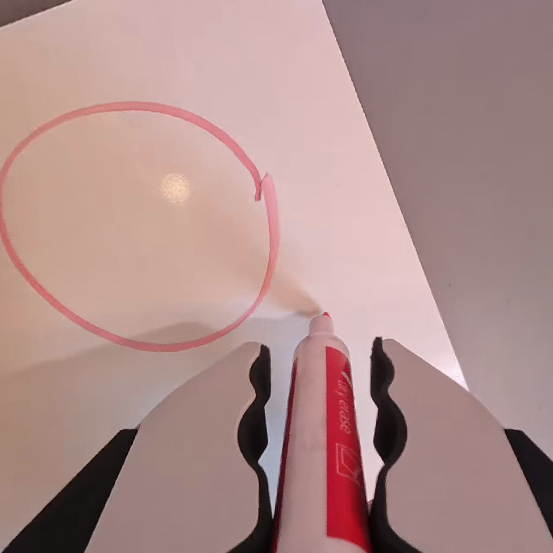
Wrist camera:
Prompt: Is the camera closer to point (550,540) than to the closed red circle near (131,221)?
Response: Yes.

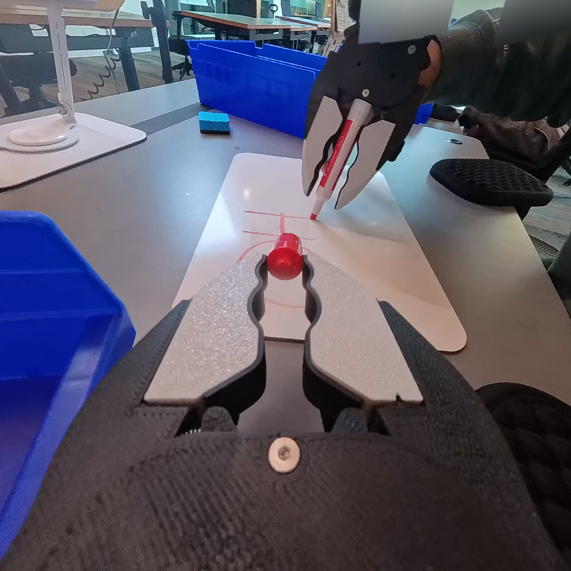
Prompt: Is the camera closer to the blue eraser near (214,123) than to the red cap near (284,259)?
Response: No.

